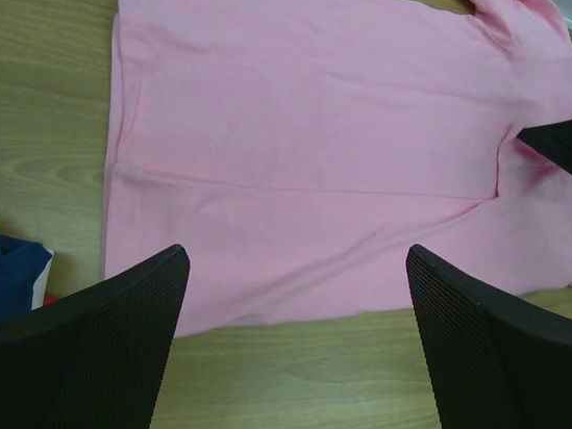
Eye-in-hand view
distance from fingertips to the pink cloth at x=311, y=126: 0.254 meters
